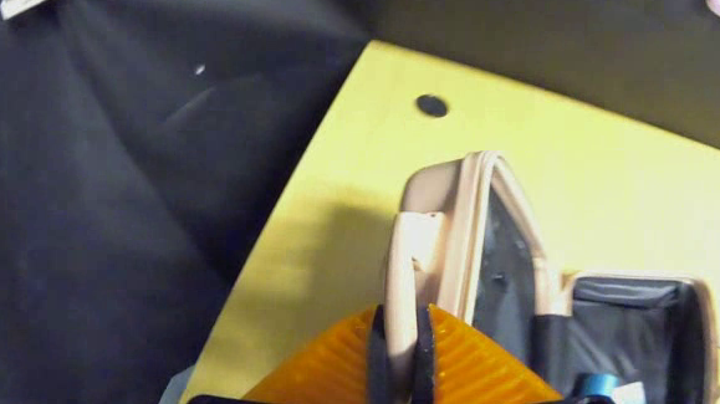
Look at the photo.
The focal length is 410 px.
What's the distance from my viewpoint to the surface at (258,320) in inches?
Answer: 15.4 inches.
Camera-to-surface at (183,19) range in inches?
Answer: 19.1 inches.
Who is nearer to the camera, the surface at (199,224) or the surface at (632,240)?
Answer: The surface at (632,240).
